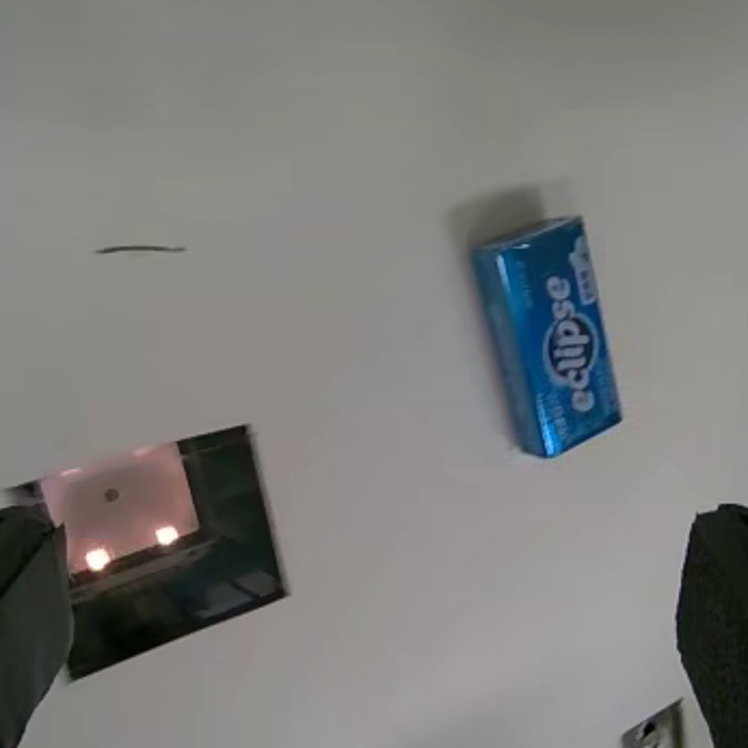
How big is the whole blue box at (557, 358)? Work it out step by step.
True size ≈ 7.7 cm
Opposite edges: (524, 229), (579, 443)
Size in the image = √((579 − 524)² + (443 − 229)²) = 221 px
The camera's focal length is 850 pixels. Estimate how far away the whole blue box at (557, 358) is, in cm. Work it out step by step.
Depth = focal length × true size ÷ size in the image = 850 × 7.7 ÷ 221 = 29.6 cm
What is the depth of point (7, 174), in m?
0.212
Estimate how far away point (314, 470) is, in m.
0.273
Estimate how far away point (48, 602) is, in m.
0.106
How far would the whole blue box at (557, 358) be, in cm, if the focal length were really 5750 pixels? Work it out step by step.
Depth = focal length × true size ÷ size in the image = 5750 × 7.7 ÷ 221 = 200.3 cm
